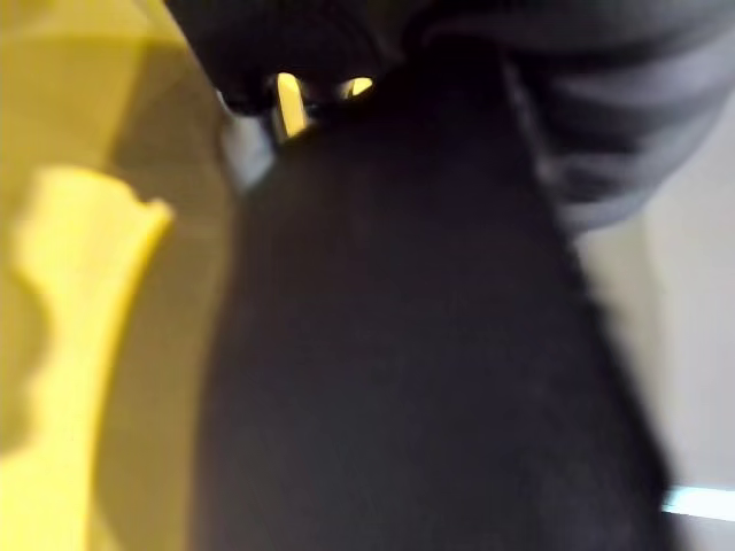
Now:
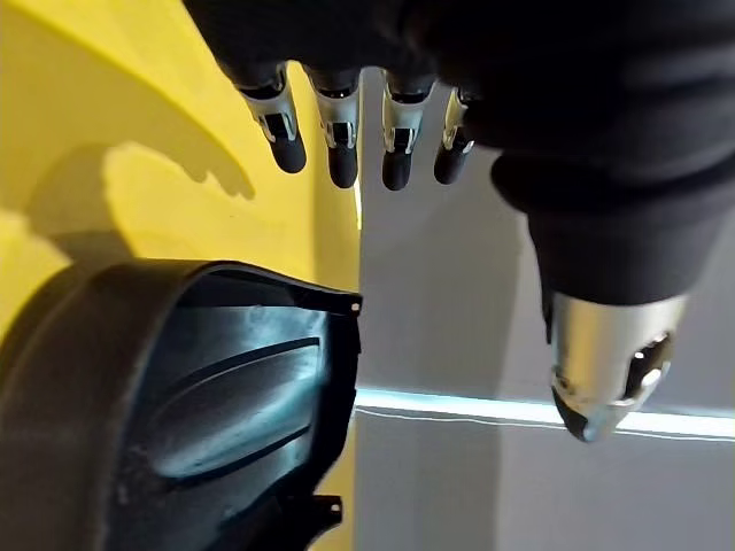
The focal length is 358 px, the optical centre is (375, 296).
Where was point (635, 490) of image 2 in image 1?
out of view
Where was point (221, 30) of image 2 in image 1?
on the gripper
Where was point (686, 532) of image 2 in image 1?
out of view
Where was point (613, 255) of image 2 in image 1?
on the gripper
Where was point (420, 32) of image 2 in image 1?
on the gripper
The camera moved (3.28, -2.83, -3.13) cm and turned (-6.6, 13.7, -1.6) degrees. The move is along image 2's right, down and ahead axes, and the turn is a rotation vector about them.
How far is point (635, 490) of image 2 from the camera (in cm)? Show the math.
In image 1: out of view, so can't triangulate
Depth ≈ 69.1 cm
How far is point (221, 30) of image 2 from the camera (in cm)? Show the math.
In image 1: it moves with the camera, so can't triangulate
Depth ≈ 8.6 cm
